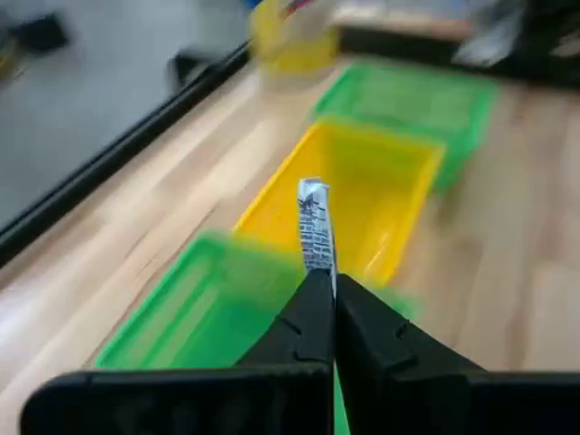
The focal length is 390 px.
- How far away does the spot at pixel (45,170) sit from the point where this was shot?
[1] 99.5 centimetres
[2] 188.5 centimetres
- [2]
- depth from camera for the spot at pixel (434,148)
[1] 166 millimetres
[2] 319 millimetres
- [2]
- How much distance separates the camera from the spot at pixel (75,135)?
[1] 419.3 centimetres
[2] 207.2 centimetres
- [2]
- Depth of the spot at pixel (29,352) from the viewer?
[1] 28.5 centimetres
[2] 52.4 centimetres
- [1]
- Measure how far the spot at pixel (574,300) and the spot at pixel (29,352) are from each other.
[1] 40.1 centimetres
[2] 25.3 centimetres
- [1]
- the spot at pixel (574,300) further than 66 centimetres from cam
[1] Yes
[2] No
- [2]
